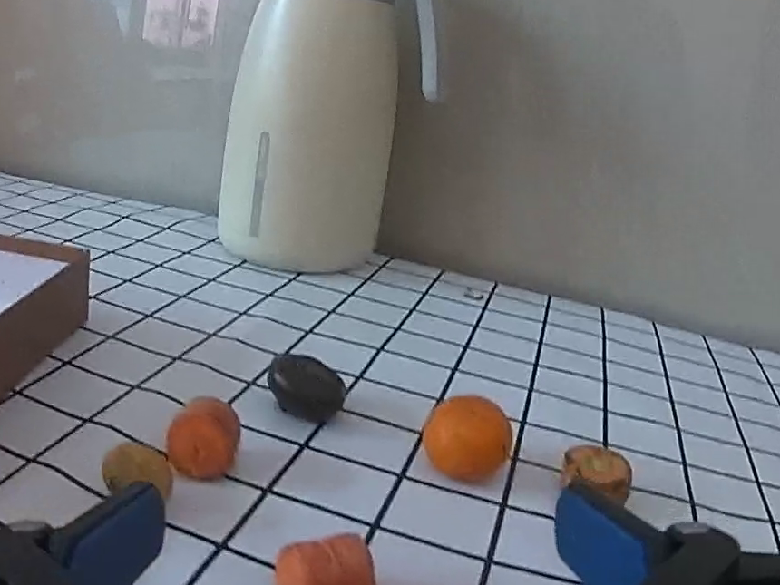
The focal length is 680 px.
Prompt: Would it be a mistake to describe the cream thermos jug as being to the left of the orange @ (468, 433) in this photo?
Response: no

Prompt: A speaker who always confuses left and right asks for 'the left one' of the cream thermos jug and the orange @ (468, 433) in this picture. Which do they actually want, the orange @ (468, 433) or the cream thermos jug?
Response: the orange

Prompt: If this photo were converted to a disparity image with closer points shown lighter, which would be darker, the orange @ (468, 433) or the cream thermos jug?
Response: the cream thermos jug

